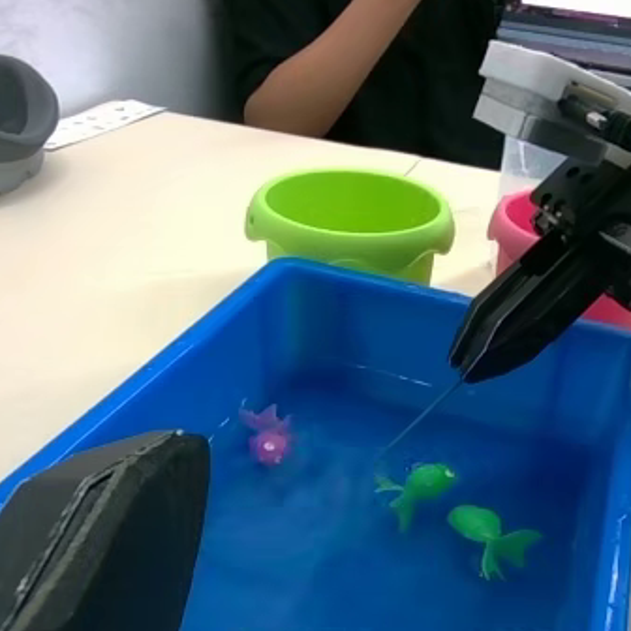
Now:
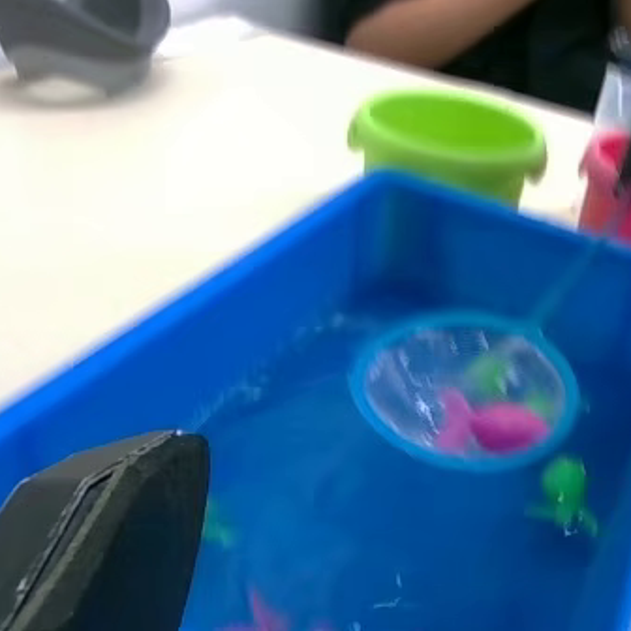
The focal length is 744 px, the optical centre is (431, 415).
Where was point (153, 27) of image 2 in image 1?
[40, 121]
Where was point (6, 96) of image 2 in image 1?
out of view
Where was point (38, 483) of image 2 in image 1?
on the gripper
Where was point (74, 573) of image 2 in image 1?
on the gripper
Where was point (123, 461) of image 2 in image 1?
on the gripper
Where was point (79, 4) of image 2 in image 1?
out of view
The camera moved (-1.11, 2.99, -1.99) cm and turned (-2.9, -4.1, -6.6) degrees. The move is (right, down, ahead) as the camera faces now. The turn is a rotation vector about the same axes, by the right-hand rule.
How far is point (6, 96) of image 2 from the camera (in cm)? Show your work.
Match in image 1: out of view, so can't triangulate
Depth ≈ 66.5 cm
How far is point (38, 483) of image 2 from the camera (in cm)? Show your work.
Match in image 1: it moves with the camera, so can't triangulate
Depth ≈ 7.2 cm
